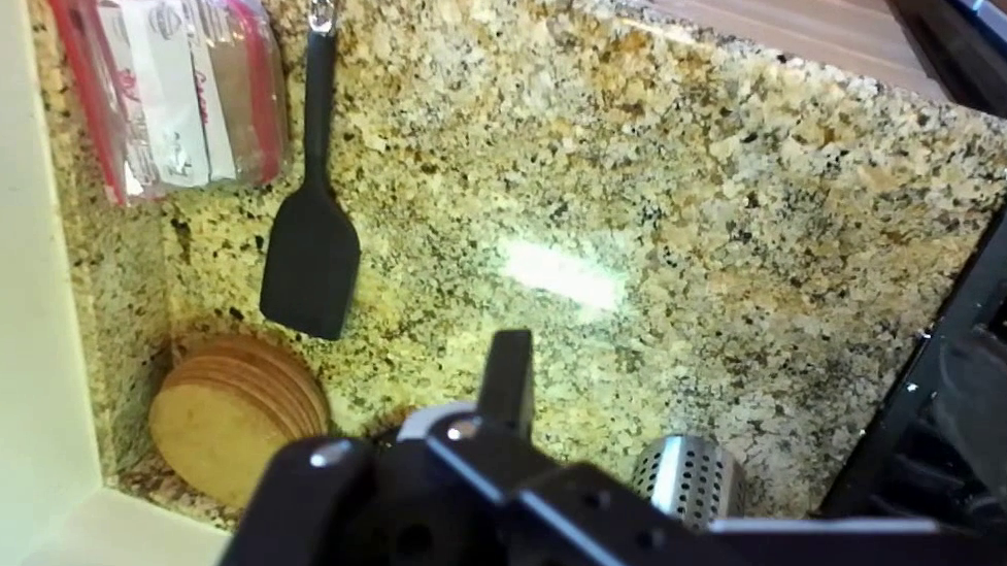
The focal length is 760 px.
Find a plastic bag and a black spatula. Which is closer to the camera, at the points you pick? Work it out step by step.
Plastic bag: at (169, 45), depth ~ 61.0 cm
Black spatula: at (311, 264), depth ~ 76.7 cm
Compare the depths: 61.0 < 76.7
Closer to the camera: plastic bag
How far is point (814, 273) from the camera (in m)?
0.666
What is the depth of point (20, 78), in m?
0.604
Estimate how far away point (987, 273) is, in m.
0.614
